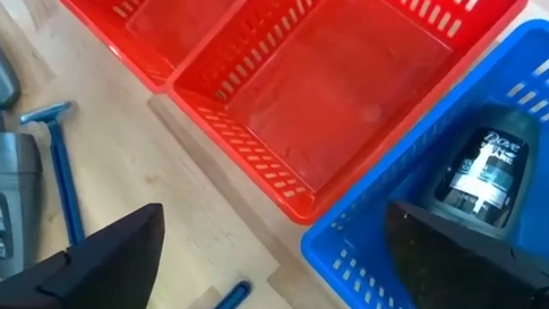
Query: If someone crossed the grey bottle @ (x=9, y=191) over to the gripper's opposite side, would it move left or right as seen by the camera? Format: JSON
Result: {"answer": "right"}
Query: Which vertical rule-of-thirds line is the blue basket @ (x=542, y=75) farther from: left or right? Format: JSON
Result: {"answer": "left"}
